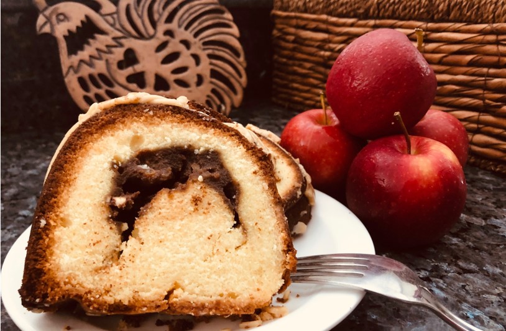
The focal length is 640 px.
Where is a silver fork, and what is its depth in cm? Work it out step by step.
Pixel: (375, 280)
Opposite edges: (298, 258), (479, 330)
Size in the image = sqrt((479 - 298)^2 + (330 - 258)^2) = 195 px
Real size ≈ 8.4 cm
Depth = focal length * real size / size in the image = 640 * 8.4 / 195 = 27.6 cm
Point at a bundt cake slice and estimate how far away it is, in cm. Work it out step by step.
Pixel: (157, 216)
Opposite edges: (34, 216), (284, 216)
Size in the image = 284 - 34 = 250 px
Real size ≈ 10.7 cm
Depth = focal length * real size / size in the image = 640 * 10.7 / 250 = 27.4 cm
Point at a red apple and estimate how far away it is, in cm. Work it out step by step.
Pixel: (406, 190)
Opposite edges: (347, 182), (464, 198)
Size in the image = sqrt((464 - 347)^2 + (198 - 182)^2) = 118 px
Real size ≈ 6.1 cm
Depth = focal length * real size / size in the image = 640 * 6.1 / 118 = 33.1 cm
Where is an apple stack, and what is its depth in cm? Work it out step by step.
Pixel: (385, 142)
Opposite edges: (350, 43), (421, 244)
Size in the image = sqrt((421 - 350)^2 + (244 - 43)^2) = 213 px
Real size ≈ 11.8 cm
Depth = focal length * real size / size in the image = 640 * 11.8 / 213 = 35.5 cm
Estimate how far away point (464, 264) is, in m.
0.32
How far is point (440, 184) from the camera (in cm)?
32.3
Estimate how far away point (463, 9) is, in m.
0.40
